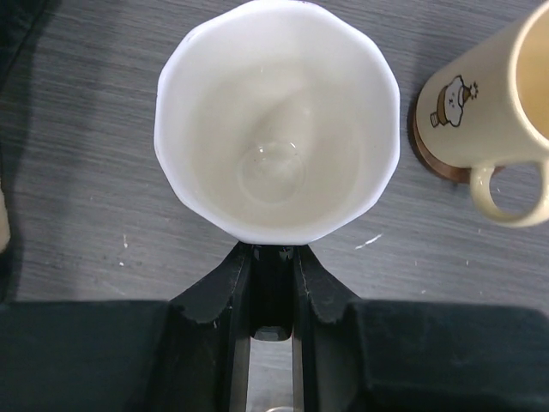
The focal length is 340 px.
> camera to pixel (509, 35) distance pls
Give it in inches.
6.4 inches
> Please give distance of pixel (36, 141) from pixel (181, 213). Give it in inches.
4.7 inches
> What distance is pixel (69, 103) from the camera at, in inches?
9.6 inches
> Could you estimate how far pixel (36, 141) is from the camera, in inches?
9.7 inches
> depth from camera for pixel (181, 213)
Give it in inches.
10.0 inches
